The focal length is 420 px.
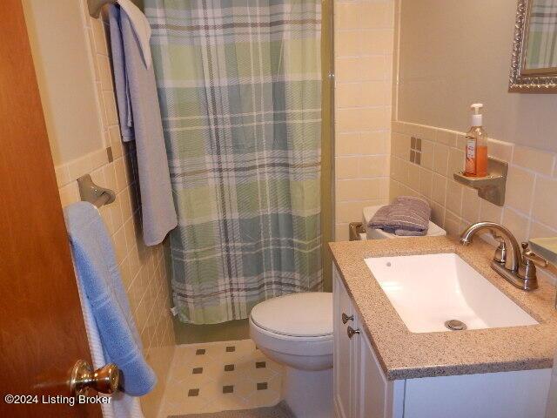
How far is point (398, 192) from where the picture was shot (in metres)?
2.04

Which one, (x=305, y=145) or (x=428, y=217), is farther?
(x=305, y=145)

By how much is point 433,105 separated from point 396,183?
518mm

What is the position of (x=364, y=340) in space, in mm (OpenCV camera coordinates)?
(213, 328, 1037)

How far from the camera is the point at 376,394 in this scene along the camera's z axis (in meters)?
0.95

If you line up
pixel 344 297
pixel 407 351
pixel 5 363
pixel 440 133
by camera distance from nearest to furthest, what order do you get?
pixel 5 363 < pixel 407 351 < pixel 344 297 < pixel 440 133

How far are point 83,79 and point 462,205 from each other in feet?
4.38

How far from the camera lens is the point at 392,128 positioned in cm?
206

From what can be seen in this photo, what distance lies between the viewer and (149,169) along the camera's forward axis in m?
1.69

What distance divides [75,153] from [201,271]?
108cm

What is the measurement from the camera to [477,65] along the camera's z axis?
4.32 feet

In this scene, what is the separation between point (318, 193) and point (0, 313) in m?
1.72

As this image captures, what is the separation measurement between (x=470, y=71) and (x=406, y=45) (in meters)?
0.56

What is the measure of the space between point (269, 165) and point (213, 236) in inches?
18.1

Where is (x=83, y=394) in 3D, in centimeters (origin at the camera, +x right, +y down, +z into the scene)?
(-33, 31, 70)

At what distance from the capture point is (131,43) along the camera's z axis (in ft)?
5.14

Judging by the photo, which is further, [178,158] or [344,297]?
[178,158]

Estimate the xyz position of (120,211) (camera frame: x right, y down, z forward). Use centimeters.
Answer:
(-62, 1, 163)

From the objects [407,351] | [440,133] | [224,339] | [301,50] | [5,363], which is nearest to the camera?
[5,363]

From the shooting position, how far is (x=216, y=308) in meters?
2.26

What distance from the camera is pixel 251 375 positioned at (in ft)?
7.11

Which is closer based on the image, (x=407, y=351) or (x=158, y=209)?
(x=407, y=351)

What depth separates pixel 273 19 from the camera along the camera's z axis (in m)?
1.90
